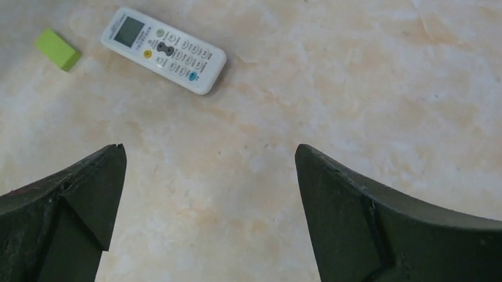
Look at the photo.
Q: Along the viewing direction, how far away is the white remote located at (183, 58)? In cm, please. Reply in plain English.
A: The white remote located at (183, 58) sits about 30.8 cm away.
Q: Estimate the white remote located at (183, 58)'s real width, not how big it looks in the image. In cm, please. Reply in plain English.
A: Around 4.8 cm across.
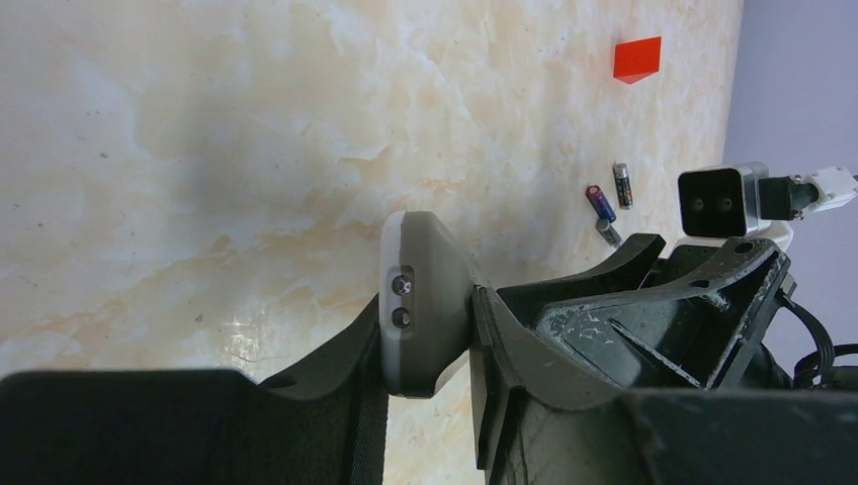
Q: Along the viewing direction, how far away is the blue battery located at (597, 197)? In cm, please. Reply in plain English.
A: The blue battery located at (597, 197) sits about 33.8 cm away.
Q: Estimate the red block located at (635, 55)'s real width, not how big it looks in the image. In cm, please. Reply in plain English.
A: Around 3.2 cm across.
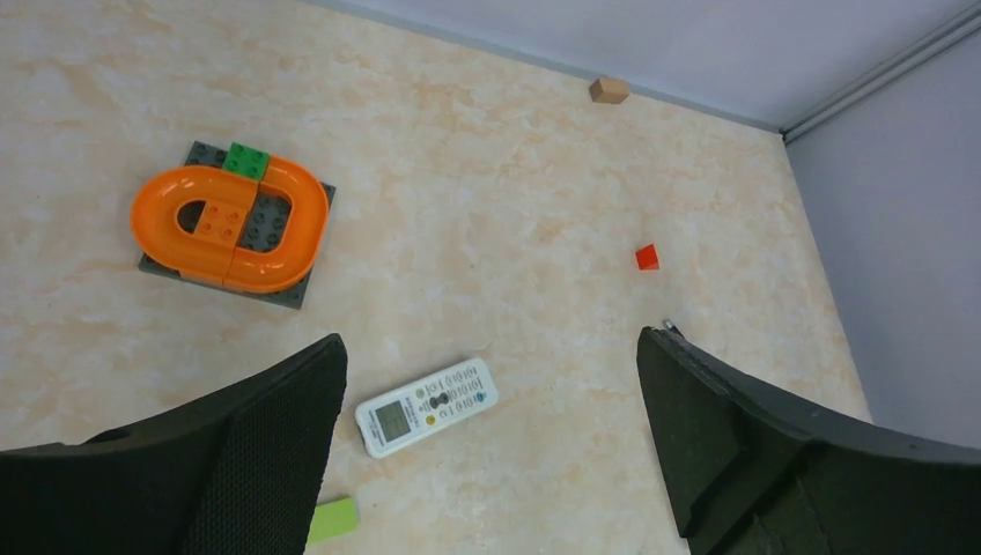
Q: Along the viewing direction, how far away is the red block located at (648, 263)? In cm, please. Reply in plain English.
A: The red block located at (648, 263) sits about 63.3 cm away.
